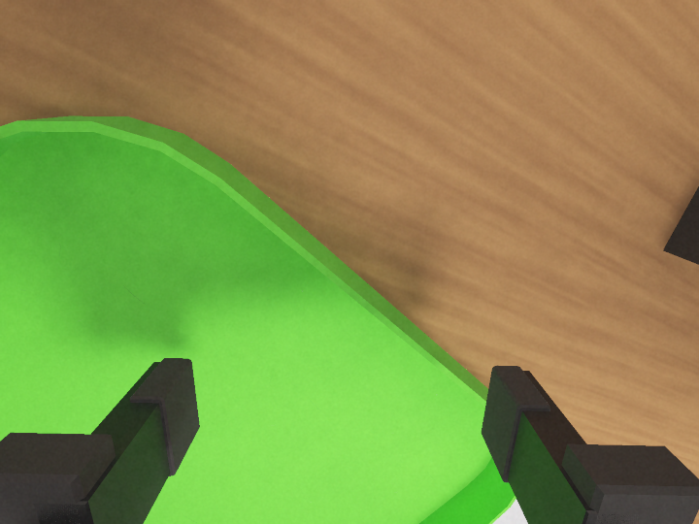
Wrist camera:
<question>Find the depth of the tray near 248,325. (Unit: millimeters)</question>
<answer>139 millimeters</answer>
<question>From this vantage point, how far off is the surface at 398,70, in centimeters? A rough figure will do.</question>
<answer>12 centimeters</answer>
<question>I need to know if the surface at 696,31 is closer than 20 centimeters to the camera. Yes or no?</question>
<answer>yes</answer>
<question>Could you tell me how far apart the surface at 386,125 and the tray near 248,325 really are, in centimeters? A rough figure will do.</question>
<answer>9 centimeters</answer>
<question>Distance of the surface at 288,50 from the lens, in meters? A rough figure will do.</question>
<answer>0.11 meters</answer>
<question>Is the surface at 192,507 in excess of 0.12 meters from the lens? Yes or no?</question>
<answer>yes</answer>
